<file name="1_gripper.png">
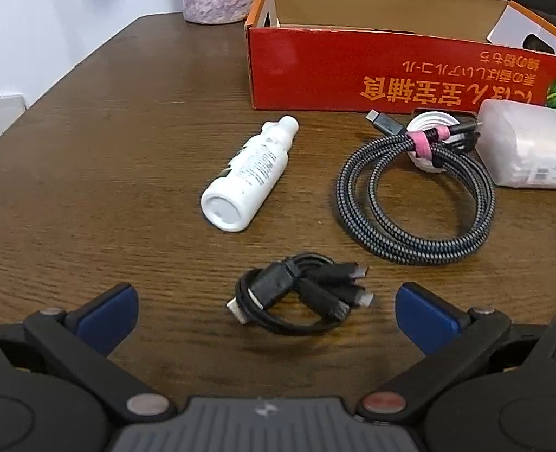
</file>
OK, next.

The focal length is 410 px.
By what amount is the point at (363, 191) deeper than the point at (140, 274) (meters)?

Just about 0.038 m.

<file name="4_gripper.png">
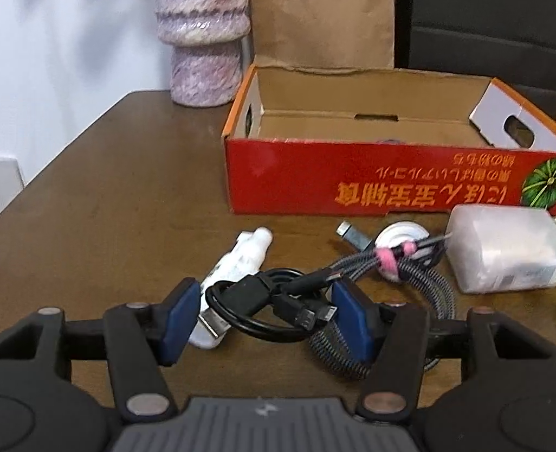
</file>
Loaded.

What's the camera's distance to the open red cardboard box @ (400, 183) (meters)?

About 0.316 m.

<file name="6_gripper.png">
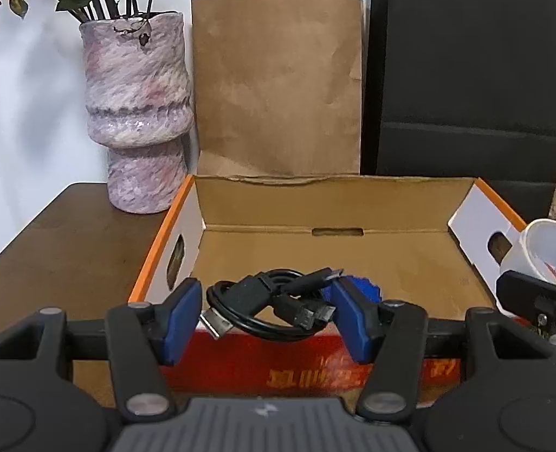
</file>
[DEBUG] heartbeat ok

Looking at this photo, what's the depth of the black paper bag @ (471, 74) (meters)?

Around 0.388 m.

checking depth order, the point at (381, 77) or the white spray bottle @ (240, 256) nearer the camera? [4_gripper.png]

That would be the white spray bottle @ (240, 256).

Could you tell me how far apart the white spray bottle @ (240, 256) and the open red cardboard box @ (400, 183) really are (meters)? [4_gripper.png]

Approximately 0.145 m.

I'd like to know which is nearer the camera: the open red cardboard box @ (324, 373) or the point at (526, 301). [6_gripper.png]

The point at (526, 301), it seems.

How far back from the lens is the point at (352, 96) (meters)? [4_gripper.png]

Approximately 0.501 m.

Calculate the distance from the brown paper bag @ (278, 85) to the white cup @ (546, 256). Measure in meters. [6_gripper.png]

approx 0.358 m

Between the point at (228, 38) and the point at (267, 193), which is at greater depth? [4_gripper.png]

That would be the point at (228, 38).

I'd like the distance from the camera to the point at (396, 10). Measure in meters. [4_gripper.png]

0.510 m from the camera.

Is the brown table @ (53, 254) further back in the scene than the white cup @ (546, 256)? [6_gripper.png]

yep

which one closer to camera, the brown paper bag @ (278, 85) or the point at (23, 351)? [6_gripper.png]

I'd say the point at (23, 351).

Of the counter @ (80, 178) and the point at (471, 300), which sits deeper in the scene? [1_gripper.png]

The counter @ (80, 178) is farther.

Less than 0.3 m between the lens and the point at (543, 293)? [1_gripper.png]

yep

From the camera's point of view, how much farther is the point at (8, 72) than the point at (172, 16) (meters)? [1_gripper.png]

Depth difference is 0.153 m.

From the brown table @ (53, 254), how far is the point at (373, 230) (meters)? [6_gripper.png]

Around 0.370 m, point to point.

